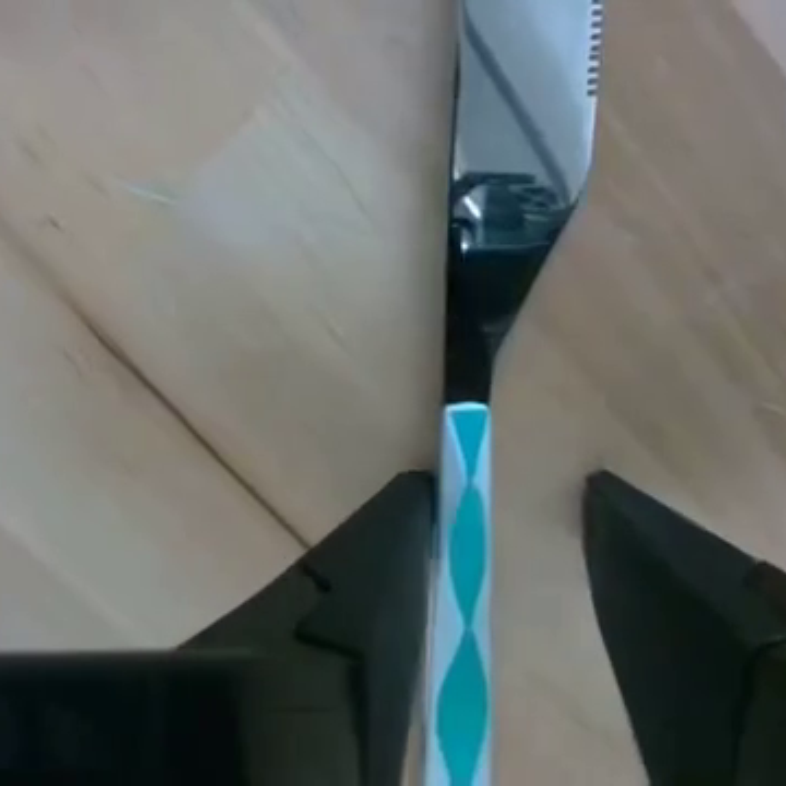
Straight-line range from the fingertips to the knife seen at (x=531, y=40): 6cm.
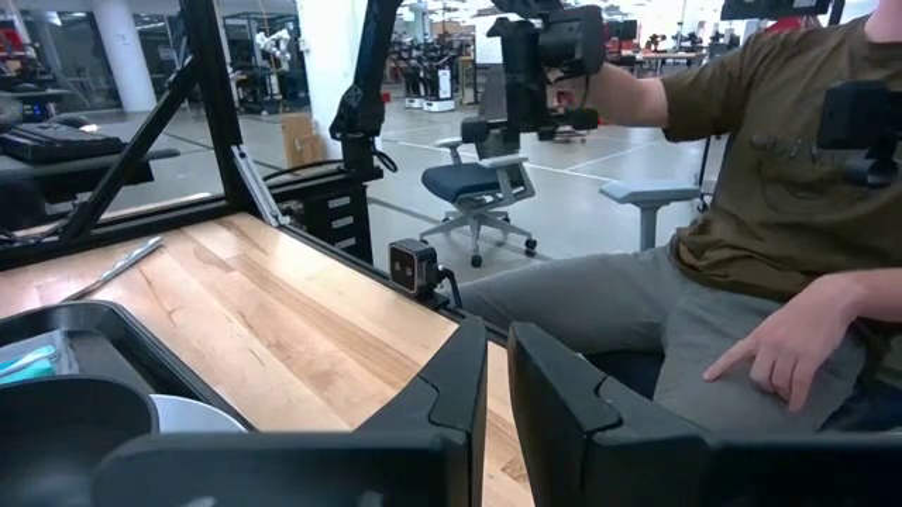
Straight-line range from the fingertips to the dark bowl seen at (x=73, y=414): 25cm.
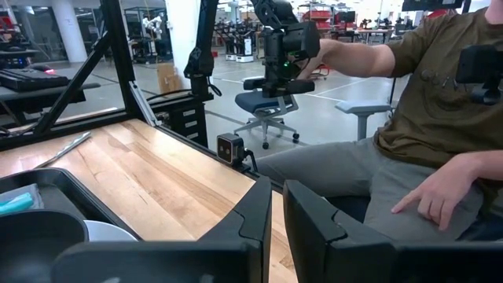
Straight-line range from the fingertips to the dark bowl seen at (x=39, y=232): 25cm.
